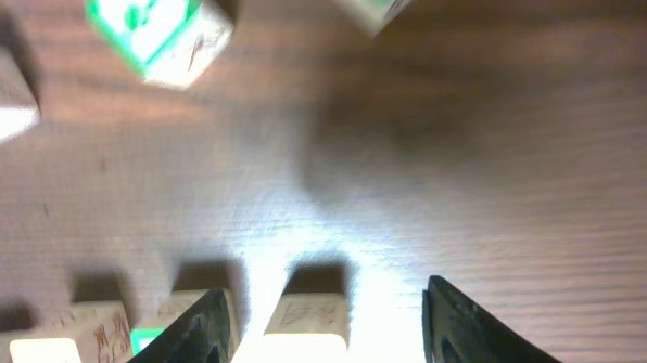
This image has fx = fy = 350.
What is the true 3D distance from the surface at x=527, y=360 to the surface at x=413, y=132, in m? Roughly 0.095 meters
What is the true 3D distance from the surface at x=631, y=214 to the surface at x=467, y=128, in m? Roughly 0.070 meters
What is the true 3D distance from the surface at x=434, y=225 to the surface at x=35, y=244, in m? Roughly 0.185 meters
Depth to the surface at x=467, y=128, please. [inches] Roughly 5.3 inches
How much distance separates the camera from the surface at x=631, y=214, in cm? Roughly 13.4 centimeters
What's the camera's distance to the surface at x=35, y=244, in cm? Roughly 16.4 centimeters
